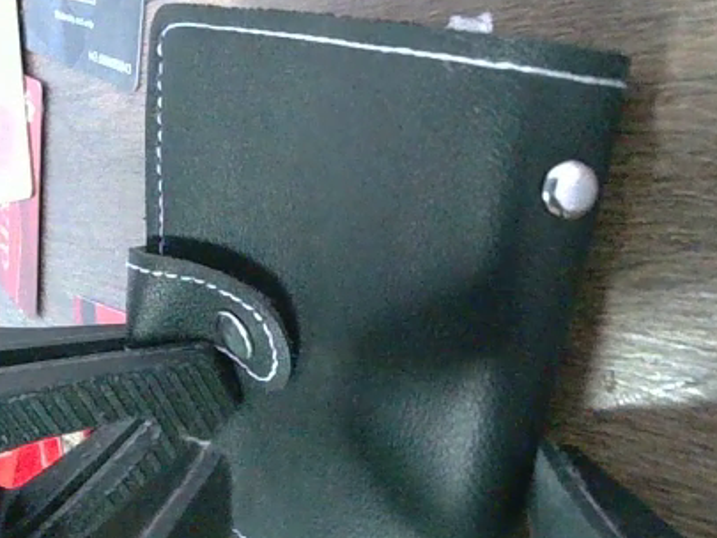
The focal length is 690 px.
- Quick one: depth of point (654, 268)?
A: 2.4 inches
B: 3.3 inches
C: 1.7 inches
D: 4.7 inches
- B
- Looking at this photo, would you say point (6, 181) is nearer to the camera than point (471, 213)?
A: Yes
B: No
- B
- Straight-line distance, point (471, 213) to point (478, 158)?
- 0.3 inches
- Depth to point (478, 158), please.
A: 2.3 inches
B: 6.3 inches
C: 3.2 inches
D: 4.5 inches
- C
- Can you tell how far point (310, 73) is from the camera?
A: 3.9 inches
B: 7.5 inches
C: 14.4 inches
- A
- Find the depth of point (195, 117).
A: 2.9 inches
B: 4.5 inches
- B
